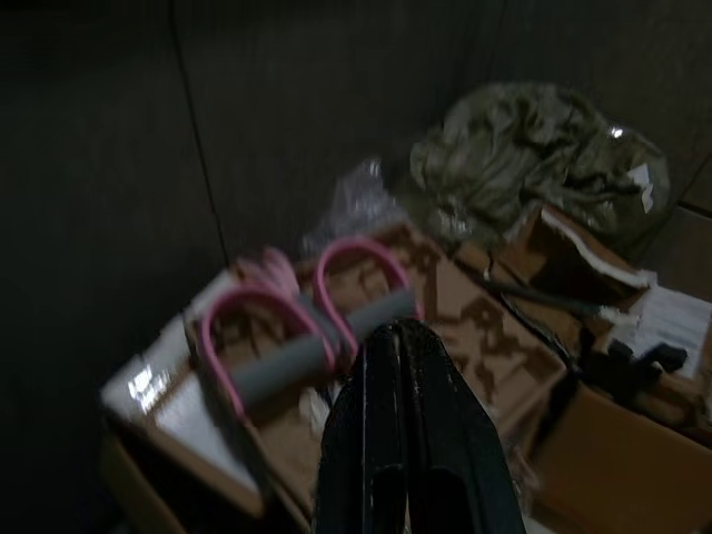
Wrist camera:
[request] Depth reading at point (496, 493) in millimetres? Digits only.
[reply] 64
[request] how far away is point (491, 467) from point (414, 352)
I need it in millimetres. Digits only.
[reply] 29
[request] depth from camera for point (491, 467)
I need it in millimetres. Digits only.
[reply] 67
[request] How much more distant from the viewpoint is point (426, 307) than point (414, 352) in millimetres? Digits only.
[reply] 392
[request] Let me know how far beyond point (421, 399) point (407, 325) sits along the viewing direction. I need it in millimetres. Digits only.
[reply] 26
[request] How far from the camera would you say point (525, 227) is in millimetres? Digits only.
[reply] 619
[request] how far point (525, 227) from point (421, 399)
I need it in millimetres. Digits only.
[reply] 590
